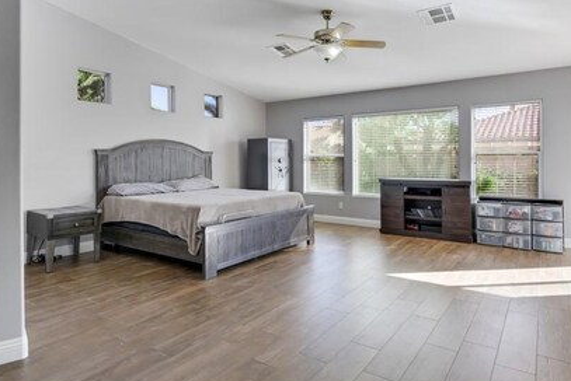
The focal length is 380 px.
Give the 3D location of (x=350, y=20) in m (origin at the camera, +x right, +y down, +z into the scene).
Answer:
(0.71, -1.88, 4.00)

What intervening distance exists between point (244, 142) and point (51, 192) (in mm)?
3655

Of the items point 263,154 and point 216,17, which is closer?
point 216,17

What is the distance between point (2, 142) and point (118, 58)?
3.54 metres

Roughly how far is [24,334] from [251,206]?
100.0 inches

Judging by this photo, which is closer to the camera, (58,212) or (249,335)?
(249,335)

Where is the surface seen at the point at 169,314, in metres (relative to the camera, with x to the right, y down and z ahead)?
(-0.91, 0.96, 3.08)

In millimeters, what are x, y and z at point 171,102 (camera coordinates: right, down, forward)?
(-1859, -1459, 6163)

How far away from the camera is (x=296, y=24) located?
4.26 m

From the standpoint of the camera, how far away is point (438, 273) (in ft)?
13.2

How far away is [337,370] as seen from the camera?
7.35ft

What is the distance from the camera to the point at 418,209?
19.8ft

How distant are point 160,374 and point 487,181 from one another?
17.1ft

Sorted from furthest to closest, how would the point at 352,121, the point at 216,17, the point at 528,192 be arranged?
the point at 352,121
the point at 528,192
the point at 216,17

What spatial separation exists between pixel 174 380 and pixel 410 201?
4817mm

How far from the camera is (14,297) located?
239cm

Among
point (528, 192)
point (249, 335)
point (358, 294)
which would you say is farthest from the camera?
point (528, 192)

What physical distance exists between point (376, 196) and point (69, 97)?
5.01 meters

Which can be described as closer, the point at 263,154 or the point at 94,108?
the point at 94,108

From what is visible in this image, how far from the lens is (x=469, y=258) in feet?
15.2

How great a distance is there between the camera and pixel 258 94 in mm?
7486

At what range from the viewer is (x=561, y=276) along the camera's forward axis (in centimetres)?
390

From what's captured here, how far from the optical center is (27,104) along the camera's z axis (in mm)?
4467
